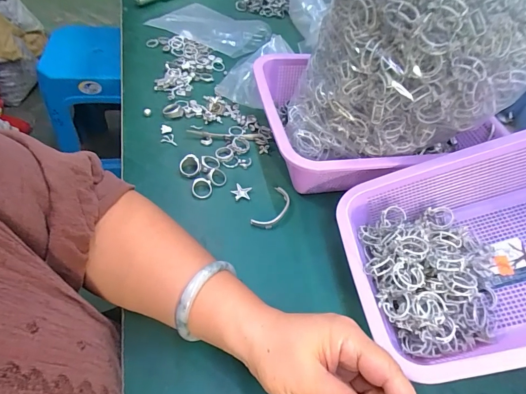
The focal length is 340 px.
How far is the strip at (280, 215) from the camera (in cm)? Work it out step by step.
Edge pixels: (285, 190), (256, 227)
Real size ≈ 5.5 cm
Size in the image = √((285 − 256)² + (227 − 190)²) = 47 px
Depth = focal length × real size ÷ size in the image = 340 × 5.5 ÷ 47 = 39.8 cm
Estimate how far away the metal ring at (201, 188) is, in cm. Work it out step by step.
Edge pixels: (201, 177), (201, 199)
Real size ≈ 2.7 cm
Size in the image = 199 − 177 = 22 px
Depth = focal length × real size ÷ size in the image = 340 × 2.7 ÷ 22 = 41.7 cm
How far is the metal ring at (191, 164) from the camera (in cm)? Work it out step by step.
Edge pixels: (190, 153), (190, 178)
Real size ≈ 3.0 cm
Size in the image = 178 − 153 = 25 px
Depth = focal length × real size ÷ size in the image = 340 × 3.0 ÷ 25 = 40.8 cm
